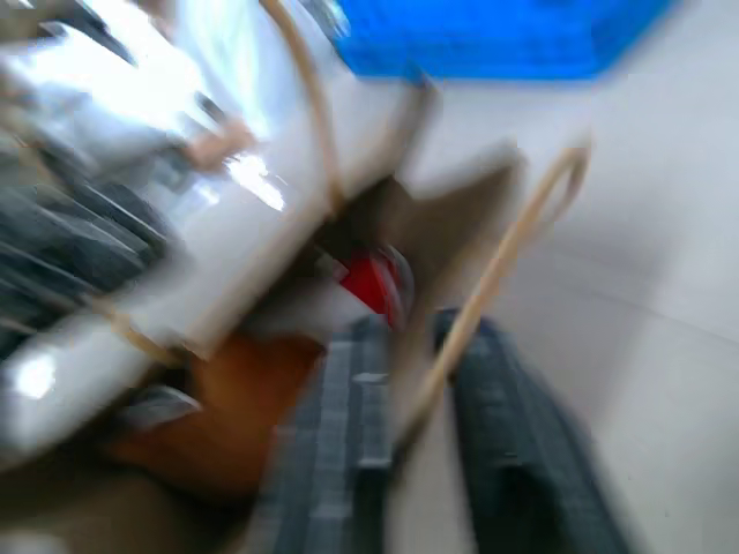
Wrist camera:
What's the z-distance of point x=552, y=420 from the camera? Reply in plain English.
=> The z-distance from the camera to point x=552, y=420 is 6.5 cm.
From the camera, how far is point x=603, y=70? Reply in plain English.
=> Point x=603, y=70 appears at a camera distance of 32.3 cm.
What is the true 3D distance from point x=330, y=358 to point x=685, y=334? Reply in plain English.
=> Point x=330, y=358 and point x=685, y=334 sit about 18.2 cm from each other.
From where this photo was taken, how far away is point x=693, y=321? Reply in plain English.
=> The picture puts point x=693, y=321 at a depth of 19.0 cm.
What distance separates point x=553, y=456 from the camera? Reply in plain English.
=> Point x=553, y=456 is at a depth of 6.1 cm.
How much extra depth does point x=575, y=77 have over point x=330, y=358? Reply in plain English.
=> Along the optical axis, point x=575, y=77 is offset behind point x=330, y=358 by 25.8 cm.
